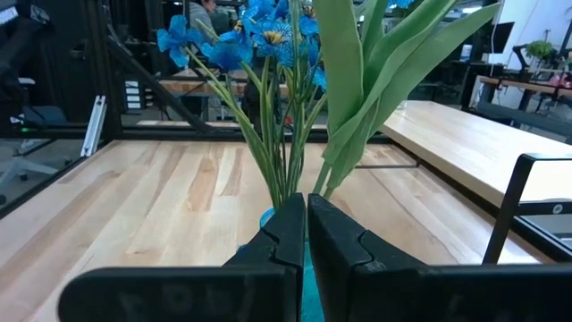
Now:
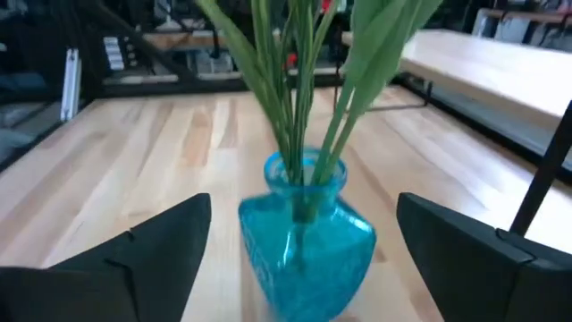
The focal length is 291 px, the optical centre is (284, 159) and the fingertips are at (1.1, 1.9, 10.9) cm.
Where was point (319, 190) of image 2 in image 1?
[303, 244]
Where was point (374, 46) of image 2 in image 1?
[343, 142]
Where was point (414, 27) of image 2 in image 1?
[372, 130]
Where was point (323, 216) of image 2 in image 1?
[306, 264]
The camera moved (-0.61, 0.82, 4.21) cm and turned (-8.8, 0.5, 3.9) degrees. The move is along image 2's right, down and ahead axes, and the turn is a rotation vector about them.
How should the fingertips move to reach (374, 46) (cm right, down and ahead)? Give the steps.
In image 1: (343, 142)
Lens distortion: small
With the camera's turn undone = (343, 142) rotated by (8.8, -0.5, -3.9) degrees = (339, 92)
Parallax in y = 92 - 46 = 46 px
Pixels from centre = 92 - 159 = -67 px
Depth = (focal length × move down - pixels from centre × move ahead) / parallax = (291 × 0.82 - (-67) × 4.21) / 46 = (238.62 - (-282.07)) / 46 = 520.69 / 46 = 11.3 cm
Right of the camera = (x - centre x) × depth / focal length = (374 - 284) × 11.3 / 291 = 3.5 cm
Down from the camera = (y - centre y) × depth / focal length = (46 - 159) × 11.3 / 291 = -4.4 cm
From the fingertips = (right, down, depth) - fingertips = (3.5, -4.4, 11.3) - (1.1, 1.9, 10.9) = (2.4, -6.3, 0.4) cm
Would closing now pinch that exact spot? no
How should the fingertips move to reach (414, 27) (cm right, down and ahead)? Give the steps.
In image 1: (372, 130)
Lens distortion: small
With the camera's turn undone = (372, 130) rotated by (8.8, -0.5, -3.9) degrees = (368, 78)
Parallax in y = 78 - 27 = 51 px
Pixels from centre = 78 - 159 = -81 px
Depth = (focal length × move down - pixels from centre × move ahead) / parallax = (291 × 0.82 - (-81) × 4.21) / 51 = (238.62 - (-341.01)) / 51 = 579.63 / 51 = 11.4 cm
Right of the camera = (x - centre x) × depth / focal length = (414 - 284) × 11.4 / 291 = 5.1 cm
Down from the camera = (y - centre y) × depth / focal length = (27 - 159) × 11.4 / 291 = -5.2 cm
From the fingertips = (right, down, depth) - fingertips = (5.1, -5.2, 11.4) - (1.1, 1.9, 10.9) = (4.0, -7.1, 0.5) cm
Would closing now pinch that exact spot? no
